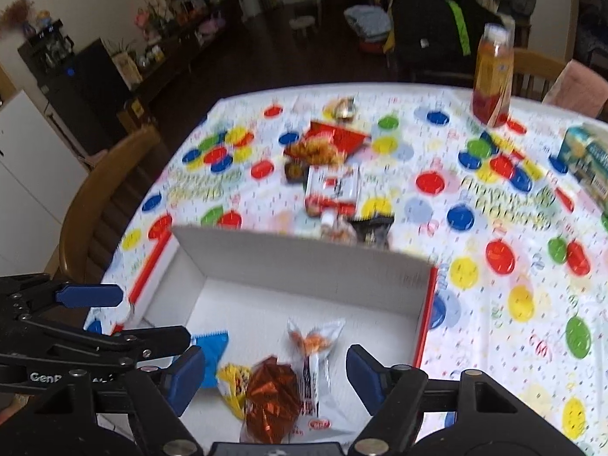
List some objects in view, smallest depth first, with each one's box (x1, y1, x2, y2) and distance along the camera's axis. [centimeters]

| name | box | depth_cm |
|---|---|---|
| brown foil candy | [245, 356, 300, 444] | 27.6 |
| white plastic snack wrapper | [287, 319, 359, 448] | 29.0 |
| yellow candy wrapper | [217, 364, 251, 420] | 33.2 |
| blue snack packet | [191, 331, 229, 388] | 36.5 |
| black candy wrapper | [349, 214, 394, 249] | 36.6 |
| plastic juice bottle | [471, 24, 514, 127] | 39.1 |
| white box | [137, 226, 436, 450] | 40.7 |
| red snack bag | [284, 121, 369, 165] | 44.4 |
| brown foil candy | [284, 159, 309, 190] | 45.7 |
| wooden chair | [59, 126, 161, 283] | 65.5 |
| black coffee machine | [18, 20, 74, 86] | 145.5 |

